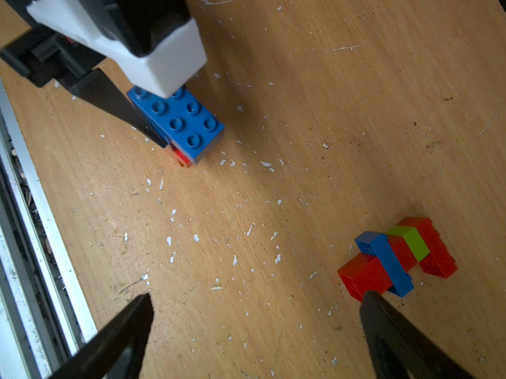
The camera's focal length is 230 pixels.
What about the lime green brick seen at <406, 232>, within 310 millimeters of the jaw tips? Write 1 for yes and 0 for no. 1
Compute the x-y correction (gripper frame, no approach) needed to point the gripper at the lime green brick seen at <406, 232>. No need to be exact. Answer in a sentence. You'd move 173 millimeters right and 84 millimeters down.
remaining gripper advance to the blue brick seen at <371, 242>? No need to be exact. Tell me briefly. About 134 millimeters, forward only.
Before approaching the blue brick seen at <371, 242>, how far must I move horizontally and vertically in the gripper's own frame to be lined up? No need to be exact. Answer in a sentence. It's 130 millimeters right and 87 millimeters down.
